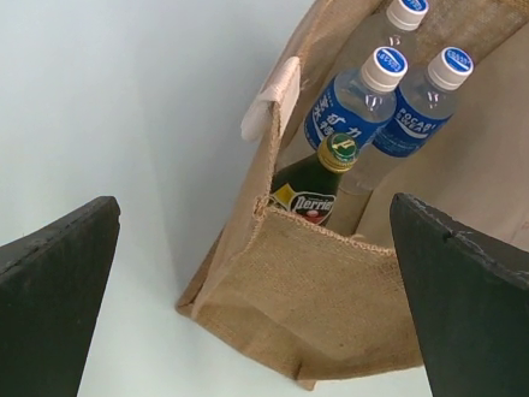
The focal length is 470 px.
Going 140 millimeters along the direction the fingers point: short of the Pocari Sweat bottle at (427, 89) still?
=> yes
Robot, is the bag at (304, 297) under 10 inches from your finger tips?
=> yes
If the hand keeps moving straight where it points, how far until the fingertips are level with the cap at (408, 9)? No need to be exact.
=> Roughly 27 centimeters.
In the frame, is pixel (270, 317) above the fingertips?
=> No.
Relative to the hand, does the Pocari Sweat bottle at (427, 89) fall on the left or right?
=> Right, that's it.
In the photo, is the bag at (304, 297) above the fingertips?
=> No.
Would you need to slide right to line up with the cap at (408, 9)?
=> yes
